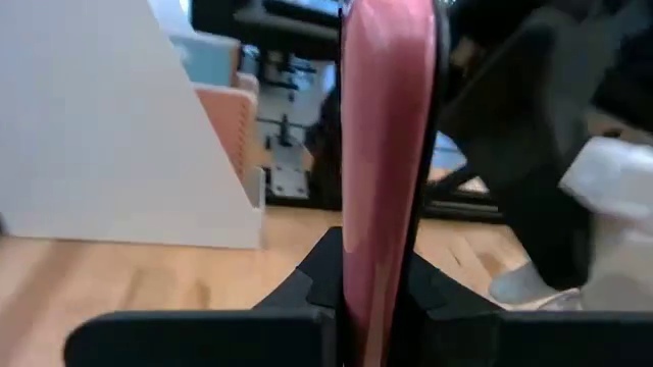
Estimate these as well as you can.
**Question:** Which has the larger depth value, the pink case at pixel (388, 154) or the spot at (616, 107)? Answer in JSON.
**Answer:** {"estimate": "spot at (616, 107)"}

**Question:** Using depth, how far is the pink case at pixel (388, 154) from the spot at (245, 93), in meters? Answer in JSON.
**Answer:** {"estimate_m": 0.294}

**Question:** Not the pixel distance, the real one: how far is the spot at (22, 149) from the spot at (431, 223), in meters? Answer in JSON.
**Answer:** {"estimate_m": 0.514}

